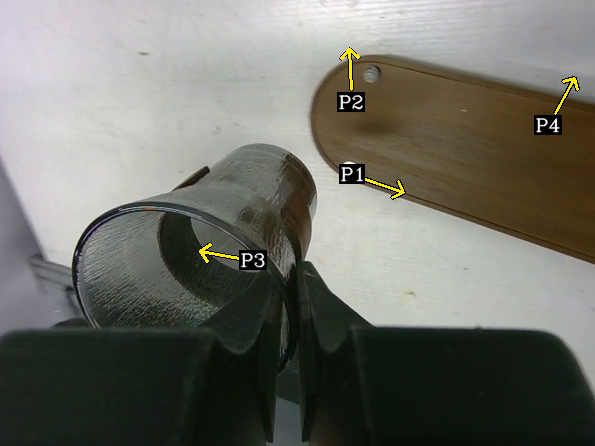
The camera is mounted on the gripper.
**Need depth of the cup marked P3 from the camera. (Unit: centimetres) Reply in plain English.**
Close to 18.3cm.

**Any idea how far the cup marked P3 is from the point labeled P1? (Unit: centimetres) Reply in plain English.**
About 18.5cm apart.

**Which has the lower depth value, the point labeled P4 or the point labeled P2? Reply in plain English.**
I'd say the point labeled P4.

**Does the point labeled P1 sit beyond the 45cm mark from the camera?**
no

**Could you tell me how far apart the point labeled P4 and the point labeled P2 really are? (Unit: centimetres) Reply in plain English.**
My estimate is 15.7cm.

